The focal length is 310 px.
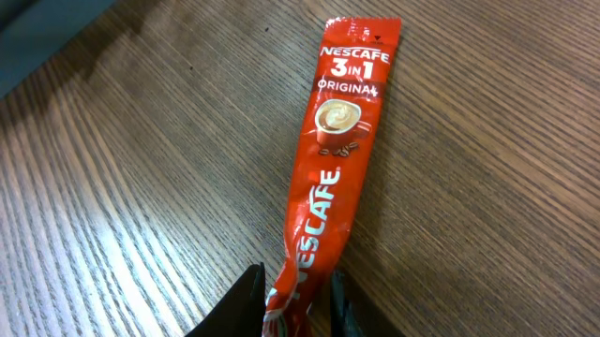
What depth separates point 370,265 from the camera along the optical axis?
0.115 metres

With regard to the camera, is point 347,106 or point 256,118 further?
point 256,118

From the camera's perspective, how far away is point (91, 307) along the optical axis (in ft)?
0.442

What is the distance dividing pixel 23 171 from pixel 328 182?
0.567 feet

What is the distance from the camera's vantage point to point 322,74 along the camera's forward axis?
13.2 centimetres

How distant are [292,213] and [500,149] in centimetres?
8.4

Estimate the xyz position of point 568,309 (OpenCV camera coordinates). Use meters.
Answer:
(0.088, 0.046, 0.098)

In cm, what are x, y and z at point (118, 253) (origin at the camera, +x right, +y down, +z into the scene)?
(-8.3, 4.0, 14.0)

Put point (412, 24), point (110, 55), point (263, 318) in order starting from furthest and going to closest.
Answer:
point (110, 55) > point (412, 24) > point (263, 318)

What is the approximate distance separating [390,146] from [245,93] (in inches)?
2.92

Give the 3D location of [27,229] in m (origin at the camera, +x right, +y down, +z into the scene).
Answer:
(-0.139, 0.032, 0.155)

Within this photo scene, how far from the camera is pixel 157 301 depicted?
0.129m

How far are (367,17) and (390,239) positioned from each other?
0.348 ft

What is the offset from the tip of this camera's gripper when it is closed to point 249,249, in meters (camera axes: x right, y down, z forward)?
(-0.019, -0.001, 0.032)

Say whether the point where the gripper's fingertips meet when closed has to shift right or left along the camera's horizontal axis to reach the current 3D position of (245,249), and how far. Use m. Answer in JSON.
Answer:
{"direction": "left", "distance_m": 0.021}

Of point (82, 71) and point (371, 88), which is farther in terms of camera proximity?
point (82, 71)

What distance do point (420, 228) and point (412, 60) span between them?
0.245ft

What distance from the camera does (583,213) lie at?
10.5 cm

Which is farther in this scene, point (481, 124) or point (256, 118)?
point (256, 118)

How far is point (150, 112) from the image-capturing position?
160mm

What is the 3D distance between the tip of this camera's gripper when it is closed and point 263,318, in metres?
0.017

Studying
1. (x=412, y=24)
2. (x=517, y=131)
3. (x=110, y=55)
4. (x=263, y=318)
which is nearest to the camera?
(x=263, y=318)

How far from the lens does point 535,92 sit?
12.0cm

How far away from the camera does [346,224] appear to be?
0.106 m

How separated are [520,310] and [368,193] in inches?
2.49

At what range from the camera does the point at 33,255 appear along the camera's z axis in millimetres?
150

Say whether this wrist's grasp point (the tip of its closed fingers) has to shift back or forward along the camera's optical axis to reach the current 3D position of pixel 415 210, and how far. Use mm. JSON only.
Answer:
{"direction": "forward", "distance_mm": 22}
